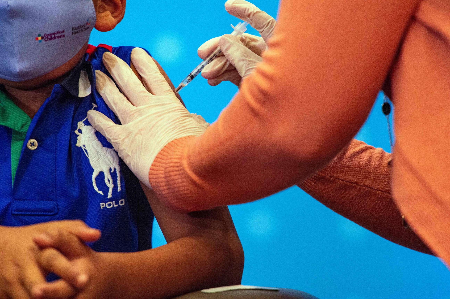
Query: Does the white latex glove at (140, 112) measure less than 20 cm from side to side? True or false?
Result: True.
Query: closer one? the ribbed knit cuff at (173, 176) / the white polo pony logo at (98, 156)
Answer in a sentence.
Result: Of the ribbed knit cuff at (173, 176) and the white polo pony logo at (98, 156), the camera is closer to the ribbed knit cuff.
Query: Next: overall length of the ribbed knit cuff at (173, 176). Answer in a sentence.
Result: Taking its longest dimension, the ribbed knit cuff at (173, 176) measures about 7.7 cm.
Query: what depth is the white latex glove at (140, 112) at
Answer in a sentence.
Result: Seen from the camera, the white latex glove at (140, 112) lies at a depth of 84.3 cm.
